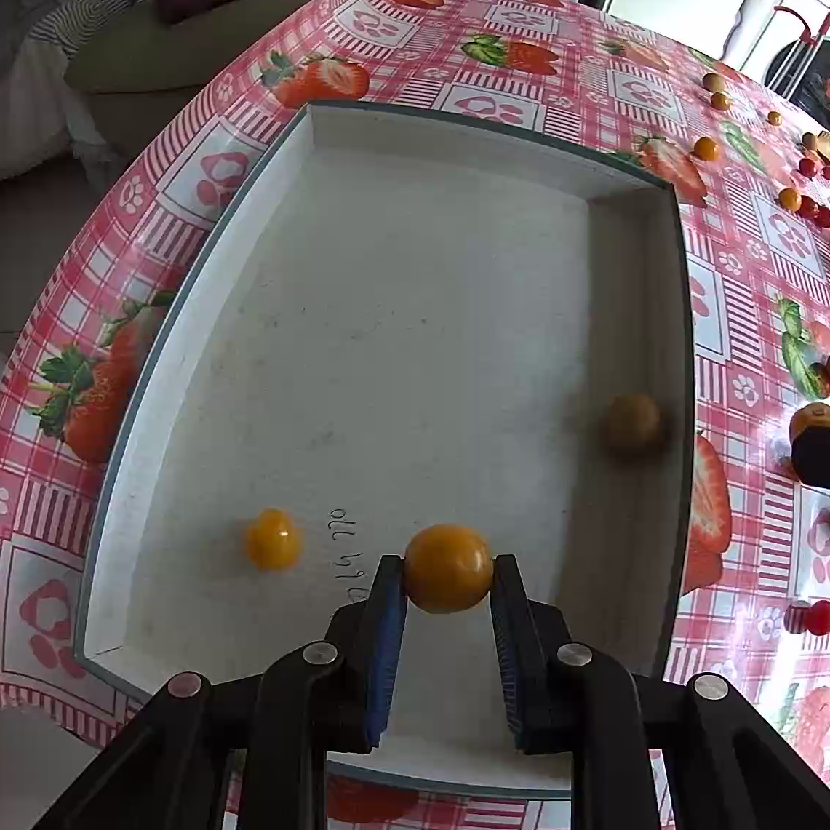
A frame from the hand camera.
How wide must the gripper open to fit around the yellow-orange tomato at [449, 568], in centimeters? Something like 2.3 cm.
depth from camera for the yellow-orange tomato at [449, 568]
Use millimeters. Roughly 109 mm.
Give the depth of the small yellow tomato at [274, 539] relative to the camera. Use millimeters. About 144 mm.
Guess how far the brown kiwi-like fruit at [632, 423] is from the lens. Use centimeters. Looks like 16.5 cm.
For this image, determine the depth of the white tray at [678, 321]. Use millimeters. The depth is 176 mm.
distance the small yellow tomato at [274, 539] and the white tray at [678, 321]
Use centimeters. ~18.7 cm
